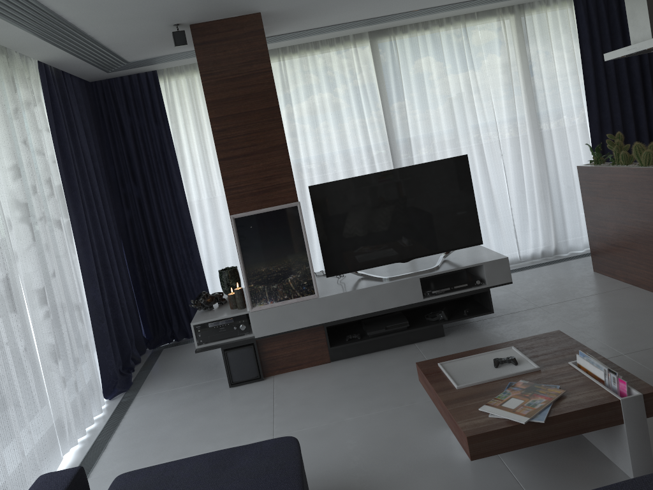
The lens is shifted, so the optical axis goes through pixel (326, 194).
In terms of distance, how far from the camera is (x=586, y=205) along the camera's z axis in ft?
16.2

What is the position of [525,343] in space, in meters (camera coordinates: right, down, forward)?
(1.04, 0.78, 2.94)

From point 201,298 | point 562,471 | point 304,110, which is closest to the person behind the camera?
point 562,471

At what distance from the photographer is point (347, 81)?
18.1 ft

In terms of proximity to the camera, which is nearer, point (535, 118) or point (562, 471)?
point (562, 471)

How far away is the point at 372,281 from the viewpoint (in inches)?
165

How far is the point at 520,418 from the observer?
2.21m

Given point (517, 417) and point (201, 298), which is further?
point (201, 298)

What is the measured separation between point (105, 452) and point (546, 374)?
258 cm

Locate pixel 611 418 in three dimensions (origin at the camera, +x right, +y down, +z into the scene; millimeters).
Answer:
(1129, 884, 2229)

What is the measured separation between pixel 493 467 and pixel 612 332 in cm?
166

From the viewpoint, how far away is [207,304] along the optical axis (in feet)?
13.9

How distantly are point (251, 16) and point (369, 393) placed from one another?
262cm

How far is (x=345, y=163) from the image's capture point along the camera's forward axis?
5.53 metres

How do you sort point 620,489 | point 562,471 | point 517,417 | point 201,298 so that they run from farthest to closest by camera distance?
point 201,298, point 562,471, point 517,417, point 620,489

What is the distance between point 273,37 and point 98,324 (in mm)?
2705

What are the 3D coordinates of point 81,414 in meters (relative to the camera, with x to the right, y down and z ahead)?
(-1.59, 1.43, 3.66)

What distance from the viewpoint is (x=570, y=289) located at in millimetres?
4679

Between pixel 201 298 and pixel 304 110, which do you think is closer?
pixel 201 298

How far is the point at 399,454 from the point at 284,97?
11.6 feet

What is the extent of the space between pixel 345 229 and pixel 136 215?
223 cm

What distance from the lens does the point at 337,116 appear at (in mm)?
5474

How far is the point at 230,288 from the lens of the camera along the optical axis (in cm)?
418
